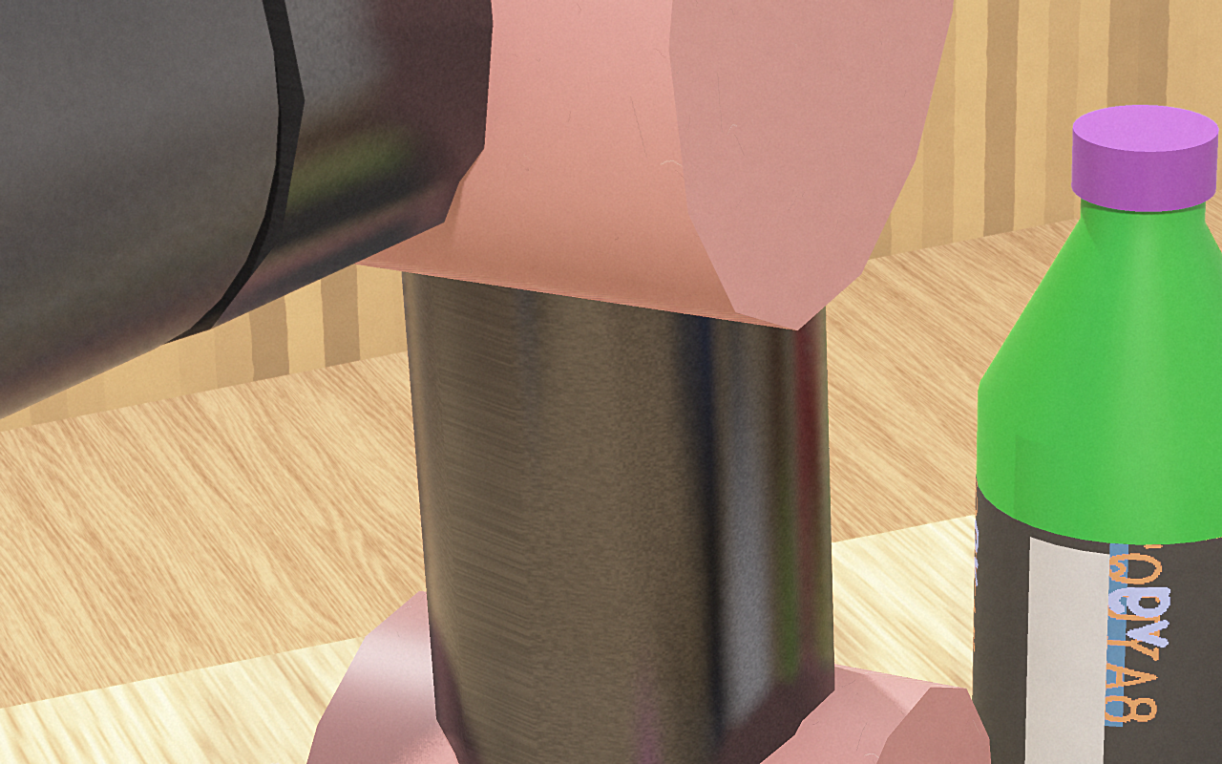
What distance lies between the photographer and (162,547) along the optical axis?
2898 mm

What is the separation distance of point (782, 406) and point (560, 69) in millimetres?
195

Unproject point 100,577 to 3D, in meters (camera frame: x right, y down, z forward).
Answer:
(-0.389, 0.149, 2.851)

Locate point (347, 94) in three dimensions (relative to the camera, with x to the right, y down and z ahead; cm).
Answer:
(-2.6, -2.8, 36.3)

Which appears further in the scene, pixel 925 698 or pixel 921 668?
pixel 921 668

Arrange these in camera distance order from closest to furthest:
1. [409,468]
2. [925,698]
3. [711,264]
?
[711,264] < [925,698] < [409,468]

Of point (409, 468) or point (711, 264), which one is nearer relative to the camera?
point (711, 264)

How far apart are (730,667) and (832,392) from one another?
257.9cm

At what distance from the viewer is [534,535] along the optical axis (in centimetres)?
57.0

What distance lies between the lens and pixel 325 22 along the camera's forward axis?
1.179 ft

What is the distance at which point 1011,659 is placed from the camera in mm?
801

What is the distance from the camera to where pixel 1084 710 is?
0.793 m

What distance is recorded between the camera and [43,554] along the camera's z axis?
289.2 cm

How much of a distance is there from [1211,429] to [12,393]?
462 millimetres

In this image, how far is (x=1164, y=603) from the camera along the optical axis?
0.780 m

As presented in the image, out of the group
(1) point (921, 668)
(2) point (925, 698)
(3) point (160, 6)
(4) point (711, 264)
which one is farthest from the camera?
(1) point (921, 668)

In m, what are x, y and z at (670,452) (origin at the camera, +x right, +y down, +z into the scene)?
(0.009, 0.011, 0.562)

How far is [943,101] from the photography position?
134.61 inches

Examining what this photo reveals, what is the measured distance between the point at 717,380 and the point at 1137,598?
0.244m

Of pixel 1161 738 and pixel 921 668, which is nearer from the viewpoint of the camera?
pixel 1161 738

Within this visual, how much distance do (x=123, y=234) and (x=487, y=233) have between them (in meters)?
0.069

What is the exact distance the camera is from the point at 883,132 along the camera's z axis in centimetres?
43.4

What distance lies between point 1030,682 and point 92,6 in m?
0.493
